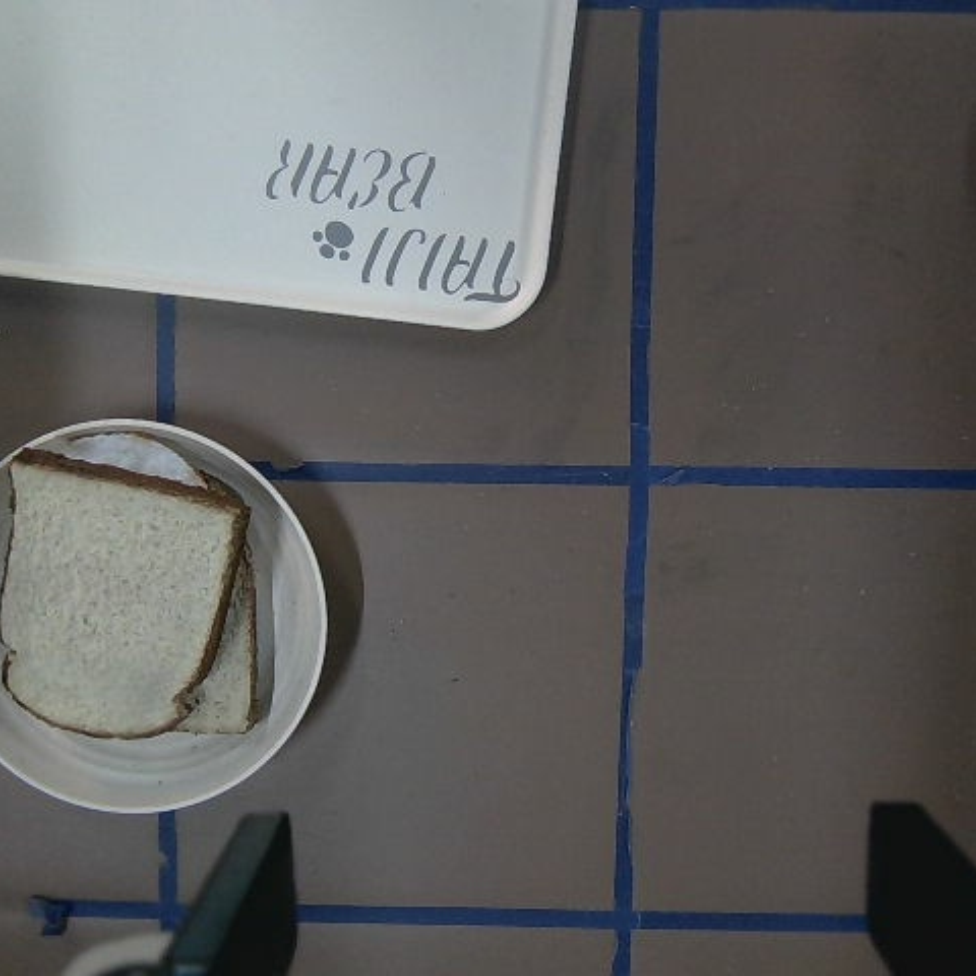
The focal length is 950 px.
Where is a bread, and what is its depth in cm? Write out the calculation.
Pixel: (123, 558)
Edge pixels: (5, 578), (221, 628)
Apparent size = sqrt((221 - 5)**2 + (628 - 578)**2) = 222 px
Actual size ~ 10.5 cm
Depth = focal length * actual size / apparent size = 950 * 10.5 / 222 = 44.9 cm
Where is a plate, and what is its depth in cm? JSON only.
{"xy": [171, 771], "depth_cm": 49.2}
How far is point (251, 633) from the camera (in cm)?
48.0
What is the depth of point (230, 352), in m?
0.486
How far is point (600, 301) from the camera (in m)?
0.481
